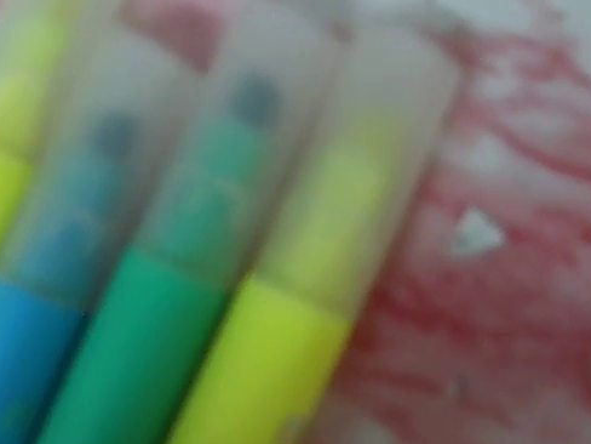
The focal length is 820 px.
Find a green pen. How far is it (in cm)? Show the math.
Location: (160, 309)
Endpoints: (104, 293), (208, 342)
Size in pixels = √((208 - 104)² + (342 - 293)²) = 115 px
Actual size ≈ 1.4 cm
Depth = focal length · actual size / size in pixels = 820 · 1.4 / 115 = 10.0 cm
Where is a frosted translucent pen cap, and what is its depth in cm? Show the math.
Location: (359, 171)
Endpoints: (311, 144), (414, 190)
Size in pixels = √((414 - 311)² + (190 - 144)²) = 113 px
Actual size ≈ 1.4 cm
Depth = focal length · actual size / size in pixels = 820 · 1.4 / 113 = 10.2 cm
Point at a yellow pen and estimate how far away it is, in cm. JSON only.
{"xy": [268, 365], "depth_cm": 9.6}
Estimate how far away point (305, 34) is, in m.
0.107
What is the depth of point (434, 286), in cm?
10.4
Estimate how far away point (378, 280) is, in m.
0.106
